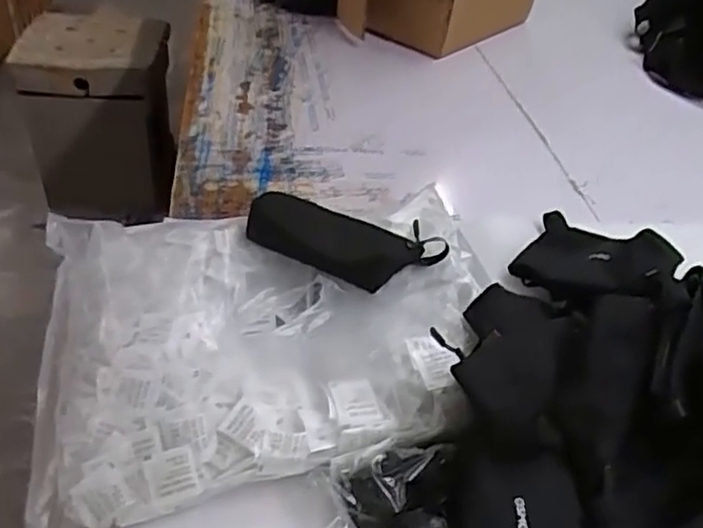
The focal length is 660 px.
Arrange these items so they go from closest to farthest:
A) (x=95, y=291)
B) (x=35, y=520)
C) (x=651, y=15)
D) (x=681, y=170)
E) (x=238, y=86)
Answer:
1. (x=35, y=520)
2. (x=95, y=291)
3. (x=238, y=86)
4. (x=681, y=170)
5. (x=651, y=15)

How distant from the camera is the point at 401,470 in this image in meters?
0.543

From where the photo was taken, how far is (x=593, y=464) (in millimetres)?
533

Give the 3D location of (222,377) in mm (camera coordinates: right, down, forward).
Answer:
(-112, 99, 577)

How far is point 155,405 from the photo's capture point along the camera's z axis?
1.809 feet

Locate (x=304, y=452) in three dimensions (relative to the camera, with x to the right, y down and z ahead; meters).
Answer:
(-0.039, 0.157, 0.554)

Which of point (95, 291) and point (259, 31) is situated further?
point (259, 31)

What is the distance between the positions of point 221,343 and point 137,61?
5.599ft

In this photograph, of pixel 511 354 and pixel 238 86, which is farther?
pixel 238 86

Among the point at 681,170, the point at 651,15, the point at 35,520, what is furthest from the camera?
the point at 651,15

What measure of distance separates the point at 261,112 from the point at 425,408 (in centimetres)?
72.5

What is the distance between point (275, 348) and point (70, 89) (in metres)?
1.632

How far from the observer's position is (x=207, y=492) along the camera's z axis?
540mm

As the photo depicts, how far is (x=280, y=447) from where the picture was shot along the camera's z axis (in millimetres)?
546

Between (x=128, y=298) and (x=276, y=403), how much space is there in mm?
187

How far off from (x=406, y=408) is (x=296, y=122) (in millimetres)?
710

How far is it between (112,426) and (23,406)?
1070 mm

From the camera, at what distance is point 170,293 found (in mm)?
646

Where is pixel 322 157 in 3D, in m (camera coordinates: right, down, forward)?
(-0.045, -0.169, 1.051)

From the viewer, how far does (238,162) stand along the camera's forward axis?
101.4cm

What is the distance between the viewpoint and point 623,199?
1.511m

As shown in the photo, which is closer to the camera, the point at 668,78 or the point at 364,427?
the point at 364,427

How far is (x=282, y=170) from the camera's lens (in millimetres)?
1007
